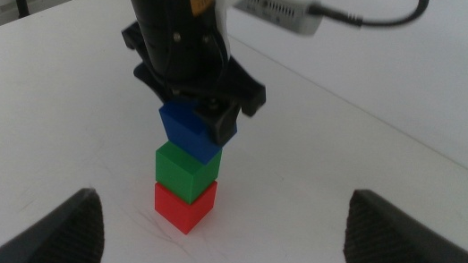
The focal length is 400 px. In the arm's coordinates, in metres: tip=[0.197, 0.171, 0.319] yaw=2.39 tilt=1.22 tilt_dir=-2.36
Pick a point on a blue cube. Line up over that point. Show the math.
Blue cube: pixel (190, 130)
Spot straight below the gripper: below the picture
Gap right in the picture ~ -0.006 m
Gap up in the picture ~ 0.186 m
Picture right, in the arm's axes = (cos(yaw), sin(yaw)) = (cos(2.39), sin(2.39)) = (-0.731, 0.683)
Picture up, in the arm's axes = (-sin(yaw), cos(yaw)) = (-0.683, -0.731)
Move = gap right * picture right + gap up * picture up = -0.006 * (-0.731, 0.683) + 0.186 * (-0.683, -0.731) = (-0.123, -0.140) m
Goal = tip + move = (0.197, 0.171) + (-0.123, -0.140) = (0.074, 0.031) m
Distance to move = sqrt((-0.123)**2 + (-0.140)**2) = 0.186 m
Lined up before the move (within 0.02 m)? 0.186 >= 0.02, so no
